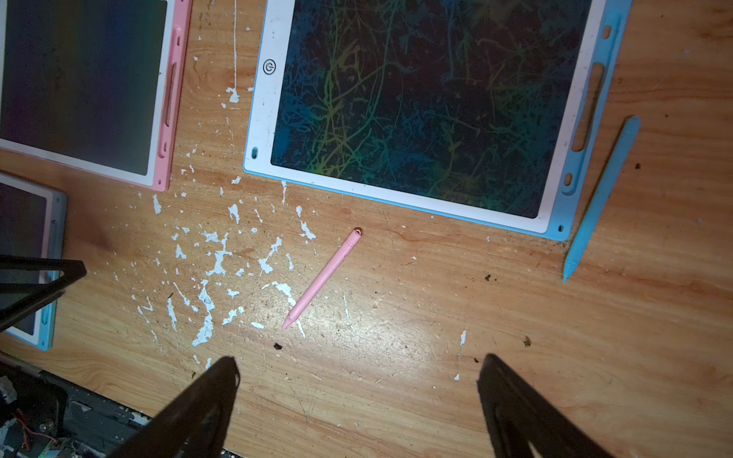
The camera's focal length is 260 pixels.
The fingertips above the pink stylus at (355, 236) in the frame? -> no
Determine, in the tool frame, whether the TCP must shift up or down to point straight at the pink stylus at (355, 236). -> down
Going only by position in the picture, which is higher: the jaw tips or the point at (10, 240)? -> the point at (10, 240)
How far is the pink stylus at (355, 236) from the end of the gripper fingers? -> 0.139 meters
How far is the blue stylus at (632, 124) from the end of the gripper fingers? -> 0.245 meters
